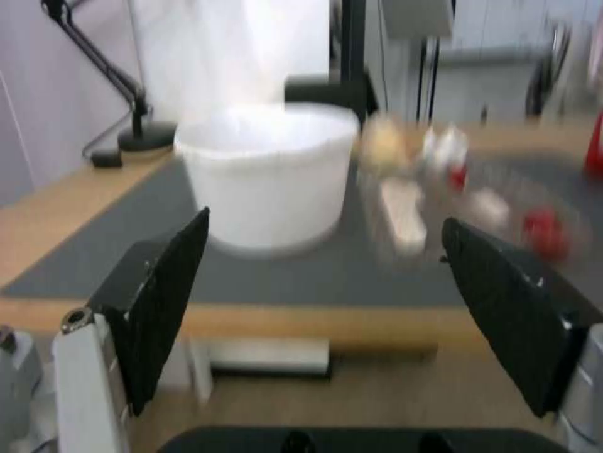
does the camera sit more than 20 cm from point [72, 257] -> Yes.
At what distance from the camera does point [447, 295] appear? Round it. -> 30 cm.
is point [55, 226] more distant from the lens than point [466, 250] -> Yes.
Which of point [438, 407] or point [375, 315] is the shorter distance from the camera? -> Point [375, 315].
If I'm looking through this camera, how far away is point [386, 189]? Round it. -> 45 cm.
